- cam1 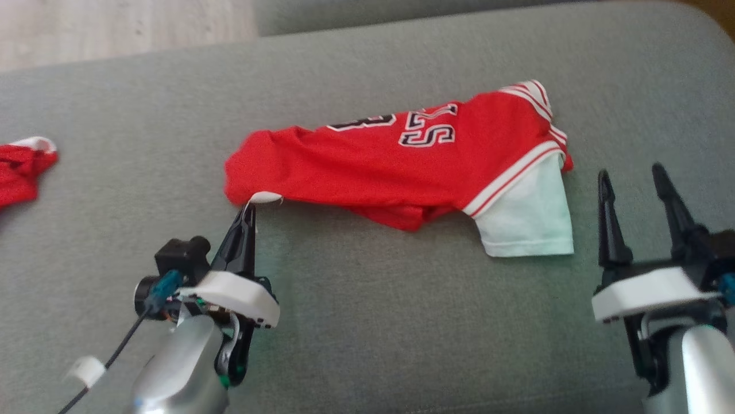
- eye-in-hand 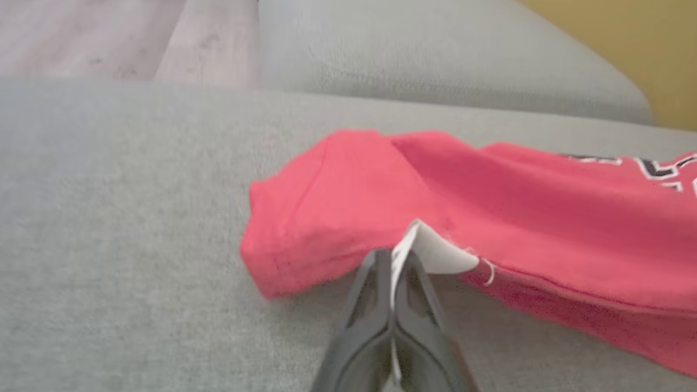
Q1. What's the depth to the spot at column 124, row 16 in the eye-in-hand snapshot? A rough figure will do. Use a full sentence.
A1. The spot at column 124, row 16 in the eye-in-hand snapshot is at a depth of 145 cm.

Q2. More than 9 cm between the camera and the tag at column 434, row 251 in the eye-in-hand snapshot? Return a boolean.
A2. True

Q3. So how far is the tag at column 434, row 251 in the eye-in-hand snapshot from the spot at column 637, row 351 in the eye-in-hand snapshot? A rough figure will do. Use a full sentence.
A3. Taking depth into account, the tag at column 434, row 251 in the eye-in-hand snapshot and the spot at column 637, row 351 in the eye-in-hand snapshot are 11 cm apart.

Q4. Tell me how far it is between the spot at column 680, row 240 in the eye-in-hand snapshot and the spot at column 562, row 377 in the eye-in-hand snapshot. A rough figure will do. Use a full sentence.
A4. Between the spot at column 680, row 240 in the eye-in-hand snapshot and the spot at column 562, row 377 in the eye-in-hand snapshot, the distance is 8 cm.

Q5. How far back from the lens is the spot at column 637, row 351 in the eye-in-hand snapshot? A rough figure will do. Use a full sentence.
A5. Looking through the camera, the spot at column 637, row 351 in the eye-in-hand snapshot is about 15 cm away.

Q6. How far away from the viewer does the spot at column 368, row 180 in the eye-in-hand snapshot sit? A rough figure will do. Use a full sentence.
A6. The camera is separated from the spot at column 368, row 180 in the eye-in-hand snapshot by 16 cm.

